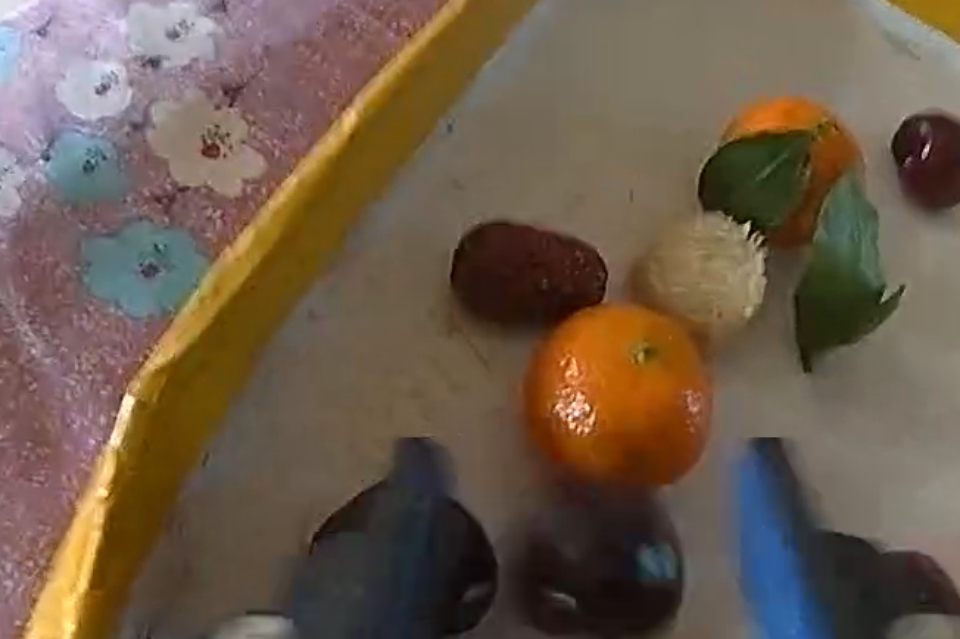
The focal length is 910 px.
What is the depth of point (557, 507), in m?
0.15
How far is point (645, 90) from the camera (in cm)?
24.3
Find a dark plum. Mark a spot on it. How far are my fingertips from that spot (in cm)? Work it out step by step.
Where the fingertips would meet: pixel (592, 463), depth ~ 13.1 cm
Dark plum: pixel (938, 156), depth ~ 24.3 cm
Ahead = object depth - fingertip depth = 24.3 - 13.1 = 11.2 cm
Right of the fingertips ~ 9.7 cm
Down from the fingertips ~ -5.5 cm
Distance = sqrt(ahead**2 + right**2 + down**2) = sqrt(11.2**2 + 9.7**2 + (-5.5)**2) = 15.8 cm
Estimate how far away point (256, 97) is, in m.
0.19
